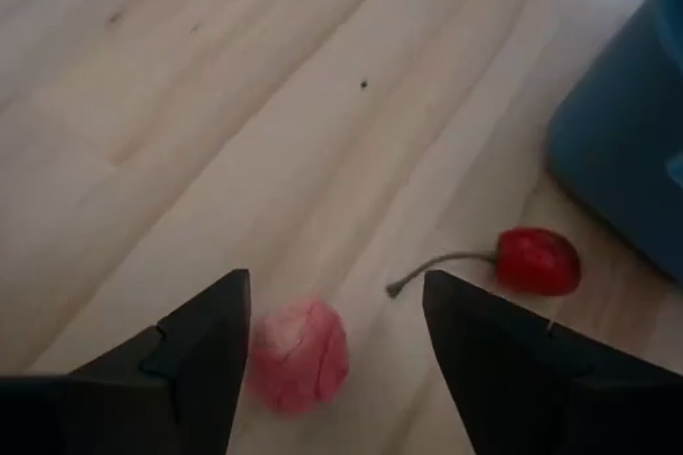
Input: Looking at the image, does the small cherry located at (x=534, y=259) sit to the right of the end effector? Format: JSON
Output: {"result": true}
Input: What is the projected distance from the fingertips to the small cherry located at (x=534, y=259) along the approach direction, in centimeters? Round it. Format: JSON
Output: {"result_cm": 2}
